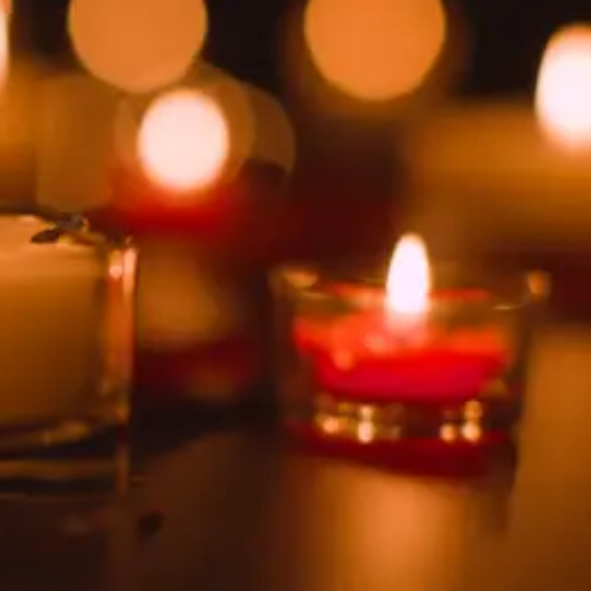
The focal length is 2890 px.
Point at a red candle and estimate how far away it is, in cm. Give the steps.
Position in the image: (402, 343)
Edges: (294, 339), (510, 346)
Span in pixels = sqrt((510 - 294)**2 + (346 - 339)**2) = 216 px
Physical span ~ 3.6 cm
Distance = focal length * physical span / span in pixels = 2890 * 3.6 / 216 = 48.2 cm
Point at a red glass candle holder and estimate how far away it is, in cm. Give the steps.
Position in the image: (404, 357)
Edges: (278, 357), (526, 359)
Span in pixels = sqrt((526 - 278)**2 + (359 - 357)**2) = 248 px
Physical span ~ 4.1 cm
Distance = focal length * physical span / span in pixels = 2890 * 4.1 / 248 = 47.8 cm
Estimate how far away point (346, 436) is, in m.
0.469
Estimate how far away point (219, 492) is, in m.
0.425
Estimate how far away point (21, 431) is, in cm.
40.3
